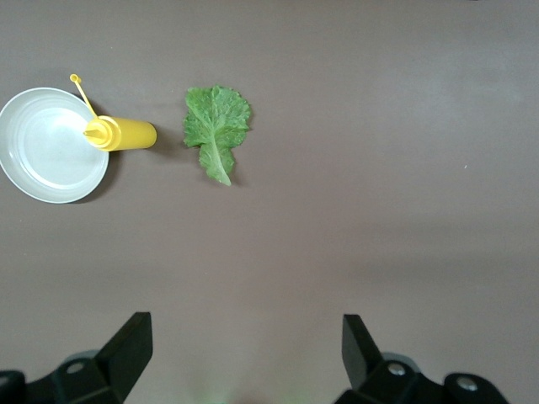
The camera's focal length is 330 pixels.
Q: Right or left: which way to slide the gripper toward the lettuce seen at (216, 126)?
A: left
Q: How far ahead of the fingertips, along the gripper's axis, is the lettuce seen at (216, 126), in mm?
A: Still 408 millimeters.
